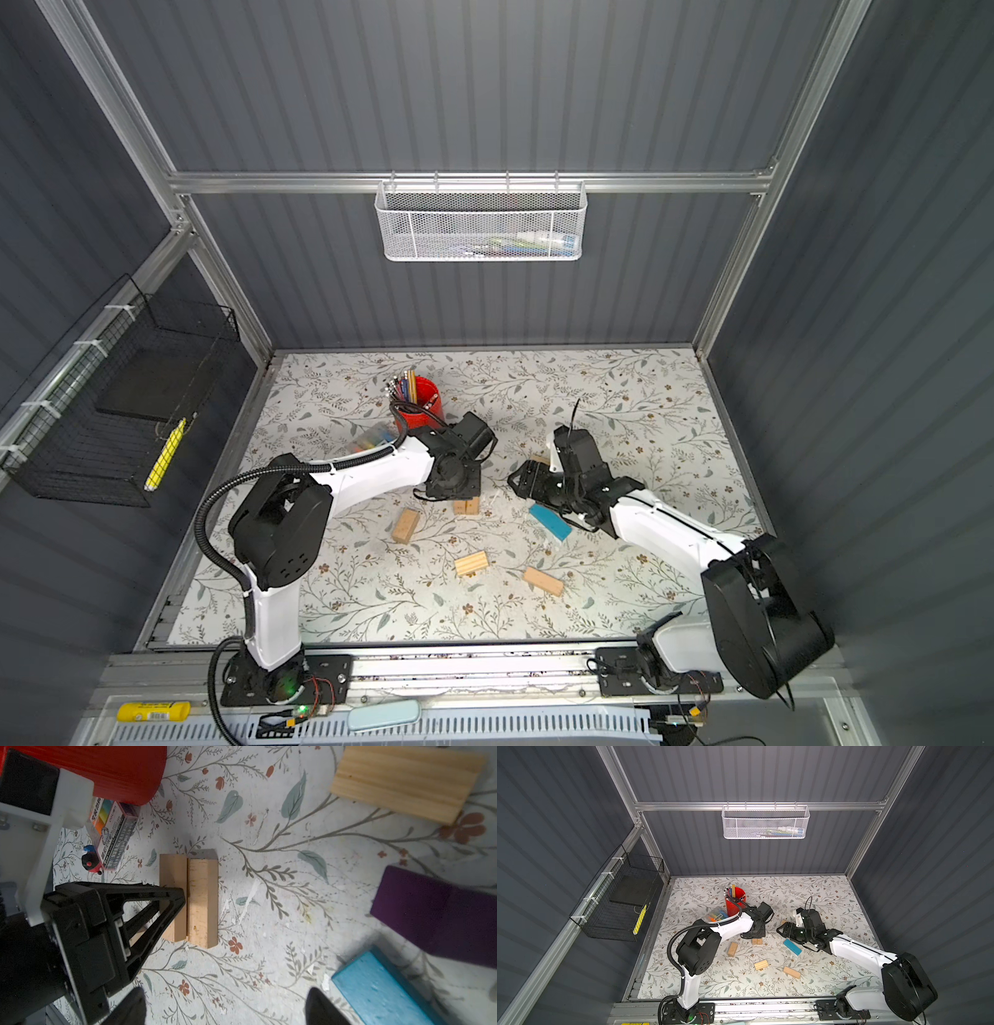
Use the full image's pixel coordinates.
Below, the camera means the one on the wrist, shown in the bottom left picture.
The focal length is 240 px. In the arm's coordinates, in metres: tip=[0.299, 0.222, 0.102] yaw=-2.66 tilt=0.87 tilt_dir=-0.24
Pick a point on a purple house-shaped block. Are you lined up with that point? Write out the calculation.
Purple house-shaped block: pixel (452, 917)
Going straight down, the gripper lands at: (311, 949)
Offset right in the image ≈ 0.071 m
Offset up in the image ≈ 0.030 m
Image right, in the arm's axes = (cos(yaw), sin(yaw)) = (cos(-2.66), sin(-2.66)) = (-0.886, -0.463)
Image up, in the arm's axes = (-sin(yaw), cos(yaw)) = (0.463, -0.886)
Move = offset right × image right + offset up × image up = 0.071 × (-0.886, -0.463) + 0.030 × (0.463, -0.886) = (-0.049, -0.059) m
Target = tip + move = (0.299, 0.222) + (-0.049, -0.059) = (0.250, 0.163) m
Distance to move = √((-0.049)² + (-0.059)²) = 0.077 m
Lined up (within 0.02 m)? 0.077 ≥ 0.02, so no
